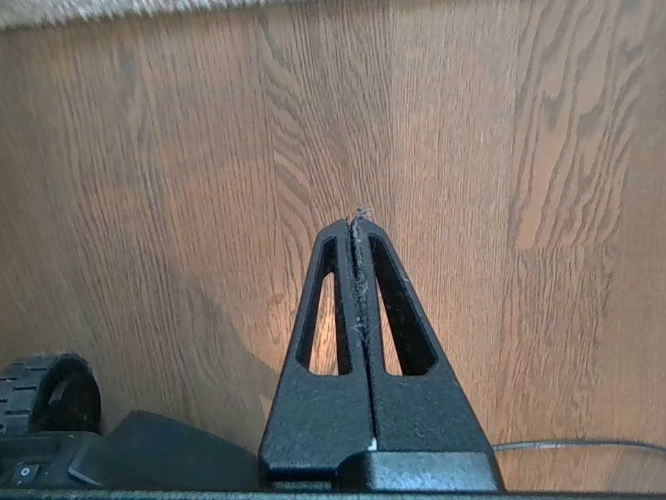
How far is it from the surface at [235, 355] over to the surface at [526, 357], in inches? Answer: 13.9 inches
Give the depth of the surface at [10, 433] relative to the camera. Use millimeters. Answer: 419 millimeters
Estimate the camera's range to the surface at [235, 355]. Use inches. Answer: 21.4 inches
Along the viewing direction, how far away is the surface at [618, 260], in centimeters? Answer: 51.6 centimeters
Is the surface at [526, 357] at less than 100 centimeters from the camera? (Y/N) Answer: Y
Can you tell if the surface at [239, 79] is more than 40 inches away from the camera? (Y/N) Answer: N
